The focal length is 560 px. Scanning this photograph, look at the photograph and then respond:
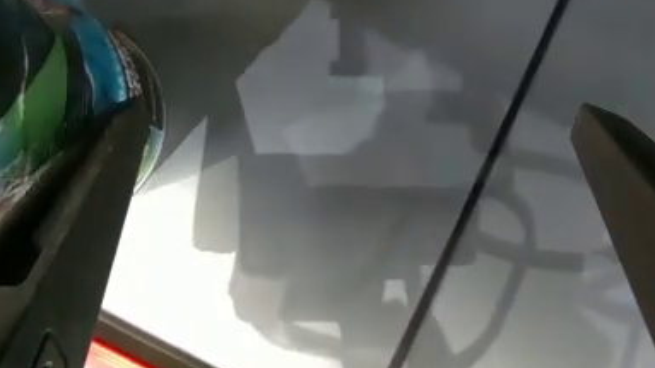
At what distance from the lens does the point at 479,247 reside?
0.621 ft

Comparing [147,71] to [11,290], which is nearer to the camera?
[11,290]

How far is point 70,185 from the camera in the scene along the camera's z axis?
0.308ft

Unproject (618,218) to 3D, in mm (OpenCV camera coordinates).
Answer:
(54, 6, 106)

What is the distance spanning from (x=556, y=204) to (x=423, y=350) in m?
0.066

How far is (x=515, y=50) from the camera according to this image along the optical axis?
19.5 cm

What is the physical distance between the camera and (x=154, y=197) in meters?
0.185

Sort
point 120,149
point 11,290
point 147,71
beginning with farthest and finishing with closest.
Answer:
point 147,71 → point 120,149 → point 11,290

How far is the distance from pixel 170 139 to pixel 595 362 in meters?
0.157

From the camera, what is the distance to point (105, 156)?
101 mm

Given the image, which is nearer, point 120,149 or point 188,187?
point 120,149

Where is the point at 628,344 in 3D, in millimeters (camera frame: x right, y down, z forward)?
(99, 52, 190)

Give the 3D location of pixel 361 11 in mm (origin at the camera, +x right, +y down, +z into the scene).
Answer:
(12, -60, 193)

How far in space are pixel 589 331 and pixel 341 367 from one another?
8.2 centimetres

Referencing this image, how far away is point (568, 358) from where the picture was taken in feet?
0.618

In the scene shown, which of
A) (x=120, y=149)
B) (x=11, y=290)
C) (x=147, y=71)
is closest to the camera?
(x=11, y=290)

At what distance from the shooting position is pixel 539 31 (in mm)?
196

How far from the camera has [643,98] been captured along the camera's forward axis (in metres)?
0.197

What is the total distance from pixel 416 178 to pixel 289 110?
4.8 centimetres

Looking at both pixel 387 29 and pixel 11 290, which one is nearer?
pixel 11 290

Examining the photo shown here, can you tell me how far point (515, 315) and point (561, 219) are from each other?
3.6 centimetres

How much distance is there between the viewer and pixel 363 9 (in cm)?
19.3

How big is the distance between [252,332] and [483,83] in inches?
4.46
